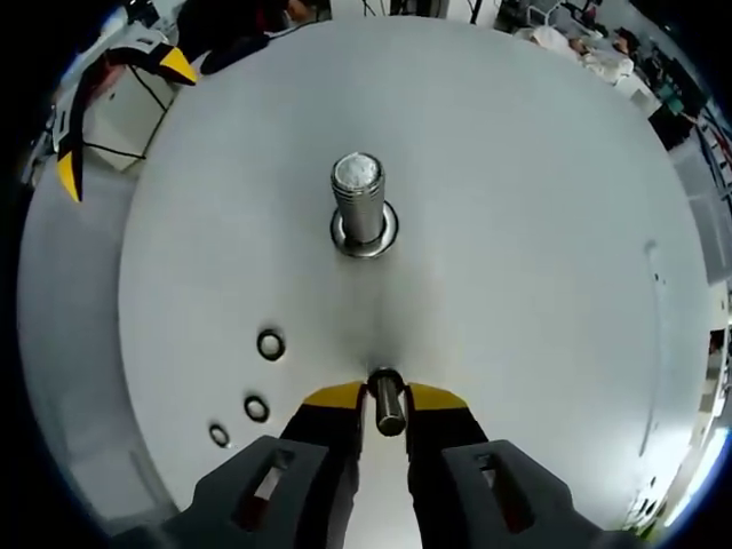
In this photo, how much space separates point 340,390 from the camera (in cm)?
9.7

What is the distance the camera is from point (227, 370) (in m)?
0.130

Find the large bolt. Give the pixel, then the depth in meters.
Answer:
(363, 205), 0.087 meters

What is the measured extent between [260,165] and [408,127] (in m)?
0.118

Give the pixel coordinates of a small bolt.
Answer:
[388,396]

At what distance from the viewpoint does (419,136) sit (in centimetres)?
15.9

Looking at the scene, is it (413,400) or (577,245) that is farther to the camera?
(577,245)

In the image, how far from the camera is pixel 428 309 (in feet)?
0.449

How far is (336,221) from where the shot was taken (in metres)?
0.133

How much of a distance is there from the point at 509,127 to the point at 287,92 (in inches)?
8.34

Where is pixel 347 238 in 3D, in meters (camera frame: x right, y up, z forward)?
(-0.014, 0.022, 0.128)

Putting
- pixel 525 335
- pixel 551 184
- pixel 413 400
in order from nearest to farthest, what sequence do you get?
pixel 413 400 → pixel 525 335 → pixel 551 184

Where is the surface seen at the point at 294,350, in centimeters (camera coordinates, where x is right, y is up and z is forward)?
(-4.7, -4.1, 13.3)

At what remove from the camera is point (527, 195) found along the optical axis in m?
0.151

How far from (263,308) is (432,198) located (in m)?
0.128

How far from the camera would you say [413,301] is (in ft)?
0.452

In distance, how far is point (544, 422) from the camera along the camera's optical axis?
0.121 metres

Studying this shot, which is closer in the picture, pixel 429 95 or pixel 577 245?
pixel 577 245
